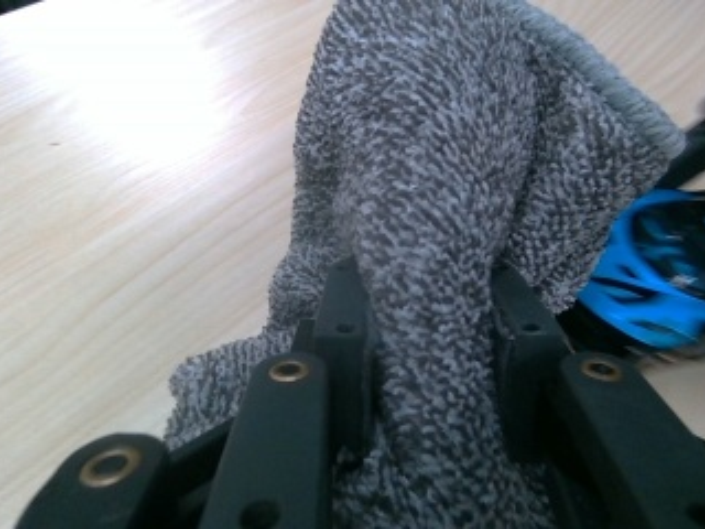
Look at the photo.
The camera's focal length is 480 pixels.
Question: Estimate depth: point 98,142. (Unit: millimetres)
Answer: About 254 mm from the camera.

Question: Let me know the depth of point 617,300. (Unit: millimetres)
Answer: Around 139 mm.

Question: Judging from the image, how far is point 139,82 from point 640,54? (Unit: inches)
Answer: Somewhere around 12.8 in.

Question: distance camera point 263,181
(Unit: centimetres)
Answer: Its depth is about 24.3 cm.

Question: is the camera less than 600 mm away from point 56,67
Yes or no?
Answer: yes

